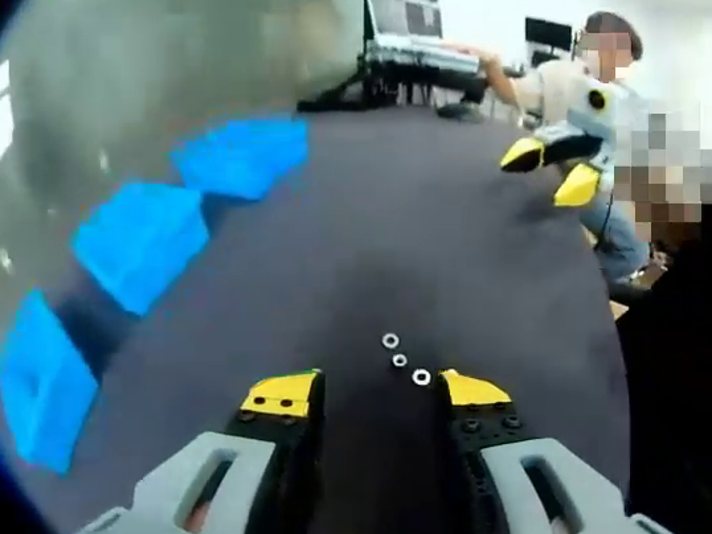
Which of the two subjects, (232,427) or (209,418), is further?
(209,418)

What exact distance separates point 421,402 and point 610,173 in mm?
245

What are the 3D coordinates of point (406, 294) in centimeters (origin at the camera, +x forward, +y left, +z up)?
(19.5, -3.6, -1.9)

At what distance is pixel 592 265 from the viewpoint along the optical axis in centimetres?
20.1

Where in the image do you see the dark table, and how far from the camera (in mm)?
(389, 242), 234 mm

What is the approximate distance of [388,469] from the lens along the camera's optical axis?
11.4 centimetres

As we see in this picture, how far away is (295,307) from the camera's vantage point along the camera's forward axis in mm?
191

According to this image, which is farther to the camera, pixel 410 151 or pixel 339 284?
pixel 410 151

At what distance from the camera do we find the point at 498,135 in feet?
1.454

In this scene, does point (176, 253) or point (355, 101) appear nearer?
point (176, 253)

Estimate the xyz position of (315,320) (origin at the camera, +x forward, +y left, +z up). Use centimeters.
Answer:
(18.3, 2.7, -3.5)

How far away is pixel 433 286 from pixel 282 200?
0.186 m

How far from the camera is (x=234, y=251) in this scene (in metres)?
0.236

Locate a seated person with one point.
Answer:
(589, 77)

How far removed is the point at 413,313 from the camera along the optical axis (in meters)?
0.183

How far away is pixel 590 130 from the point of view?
18.4 centimetres

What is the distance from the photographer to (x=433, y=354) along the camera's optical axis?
160mm

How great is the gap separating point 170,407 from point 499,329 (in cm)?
22.5

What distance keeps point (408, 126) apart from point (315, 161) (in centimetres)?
21.6
